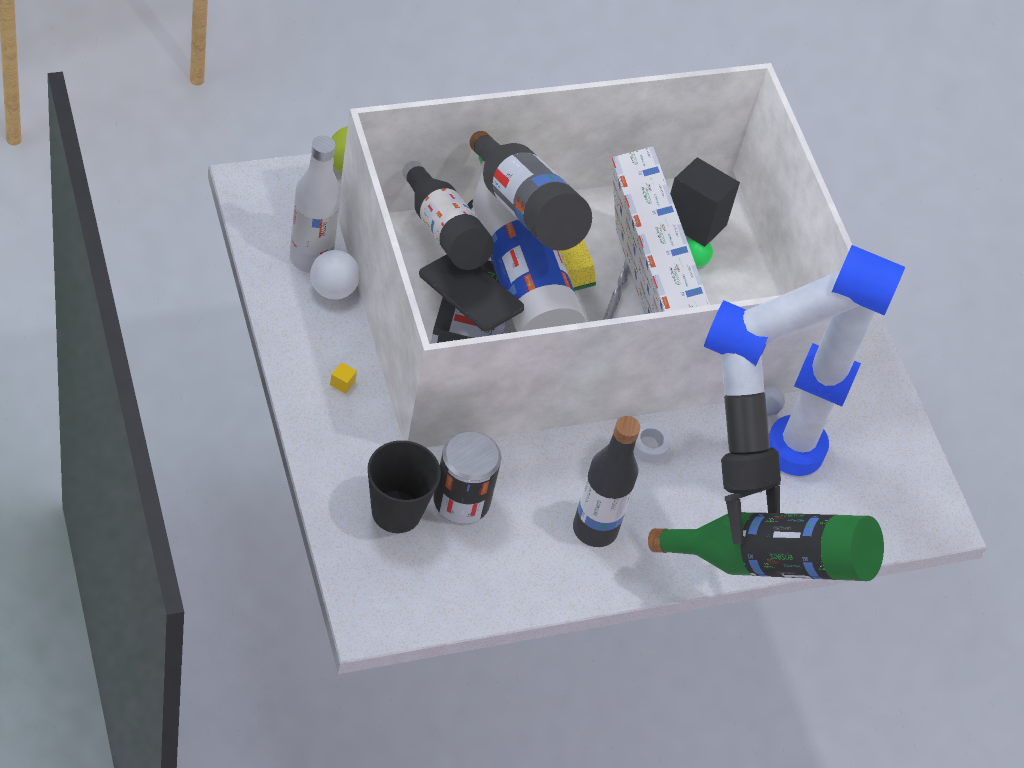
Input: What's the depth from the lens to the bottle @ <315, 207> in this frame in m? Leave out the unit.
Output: 2.99
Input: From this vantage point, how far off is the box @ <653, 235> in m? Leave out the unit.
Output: 2.98
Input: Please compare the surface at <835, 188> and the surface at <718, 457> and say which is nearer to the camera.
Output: surface at <718, 457>
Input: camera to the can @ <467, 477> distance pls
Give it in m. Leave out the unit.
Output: 2.82
